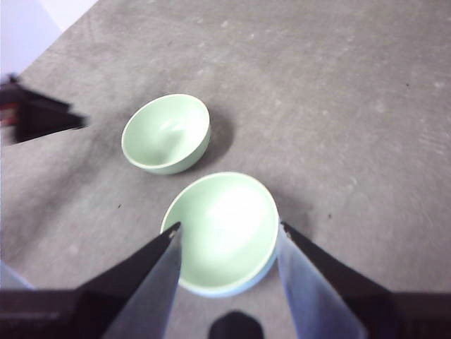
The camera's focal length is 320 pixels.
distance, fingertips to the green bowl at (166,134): 15.9in
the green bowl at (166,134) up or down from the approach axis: down
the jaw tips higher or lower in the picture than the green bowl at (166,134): lower
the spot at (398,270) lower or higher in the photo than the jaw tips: lower
